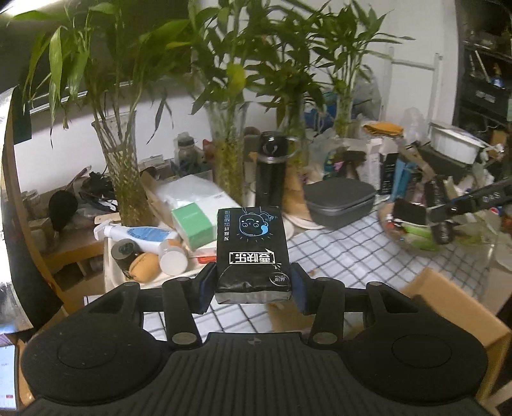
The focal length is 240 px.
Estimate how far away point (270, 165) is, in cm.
46.2
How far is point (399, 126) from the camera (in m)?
0.845
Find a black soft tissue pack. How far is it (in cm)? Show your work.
Pixel: (253, 262)
Endpoints: (217, 255), (288, 254)
Size in the image = √((288 - 217)² + (255 - 254)²) = 71 px
Real size ≈ 4.6 cm
Distance = focal length · real size / size in the image = 240 · 4.6 / 71 = 15.5 cm
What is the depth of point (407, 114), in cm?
84.3
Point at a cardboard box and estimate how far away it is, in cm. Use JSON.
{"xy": [441, 295], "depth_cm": 21.6}
